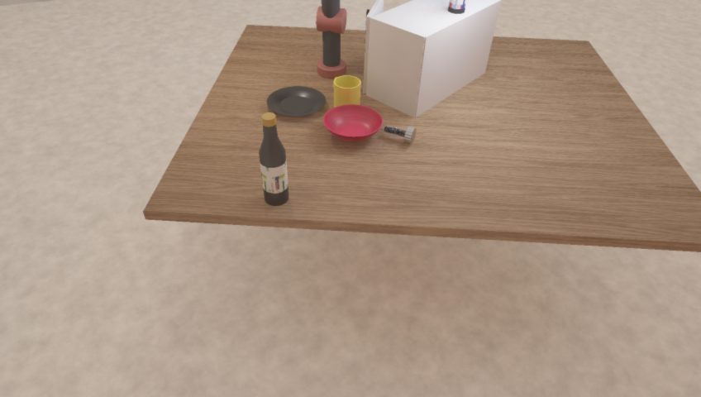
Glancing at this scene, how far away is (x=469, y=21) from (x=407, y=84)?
273 millimetres

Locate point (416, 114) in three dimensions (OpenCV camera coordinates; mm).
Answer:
(199, -254, 1481)

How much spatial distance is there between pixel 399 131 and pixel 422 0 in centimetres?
46.9

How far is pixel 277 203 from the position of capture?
1.167m

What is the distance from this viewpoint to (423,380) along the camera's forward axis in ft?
4.946

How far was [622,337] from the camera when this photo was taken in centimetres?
164.1

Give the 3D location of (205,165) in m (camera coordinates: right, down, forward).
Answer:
(-0.381, -0.088, 1.284)

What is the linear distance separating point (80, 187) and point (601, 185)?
2.040 metres

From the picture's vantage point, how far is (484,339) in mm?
1621

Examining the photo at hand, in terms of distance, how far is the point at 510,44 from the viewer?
1.909 m

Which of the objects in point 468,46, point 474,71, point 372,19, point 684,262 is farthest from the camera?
point 684,262

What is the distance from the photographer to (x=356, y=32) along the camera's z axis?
195.7 centimetres

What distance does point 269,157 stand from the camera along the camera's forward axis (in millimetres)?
1078

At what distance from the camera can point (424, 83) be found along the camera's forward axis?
4.690ft

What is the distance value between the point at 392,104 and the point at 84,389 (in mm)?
1265

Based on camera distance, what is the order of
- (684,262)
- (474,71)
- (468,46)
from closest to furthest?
(468,46), (474,71), (684,262)

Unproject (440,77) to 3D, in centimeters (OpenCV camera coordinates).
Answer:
(27.3, -36.8, 148.6)

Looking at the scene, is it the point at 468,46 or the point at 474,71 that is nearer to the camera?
the point at 468,46

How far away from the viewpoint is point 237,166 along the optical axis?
1.283 m

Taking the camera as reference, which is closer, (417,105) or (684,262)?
(417,105)

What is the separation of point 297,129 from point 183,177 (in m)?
0.355

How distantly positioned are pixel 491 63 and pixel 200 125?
105.2cm
